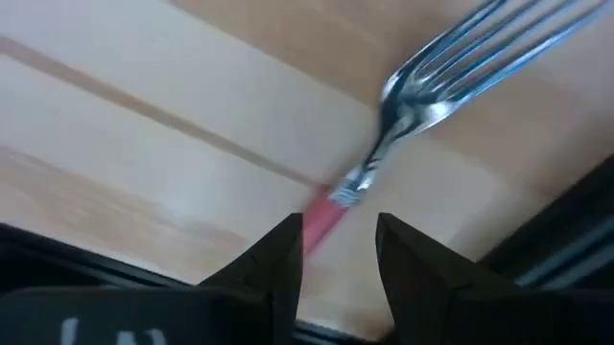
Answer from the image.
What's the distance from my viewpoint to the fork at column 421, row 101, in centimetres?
It's 10.5 cm away.
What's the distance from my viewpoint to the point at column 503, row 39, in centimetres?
It's 9.5 cm away.
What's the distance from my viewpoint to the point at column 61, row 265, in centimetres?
It's 16.2 cm away.
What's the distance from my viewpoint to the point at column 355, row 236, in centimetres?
It's 14.2 cm away.
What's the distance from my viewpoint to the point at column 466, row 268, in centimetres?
It's 6.6 cm away.
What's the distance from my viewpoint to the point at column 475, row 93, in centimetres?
It's 10.4 cm away.
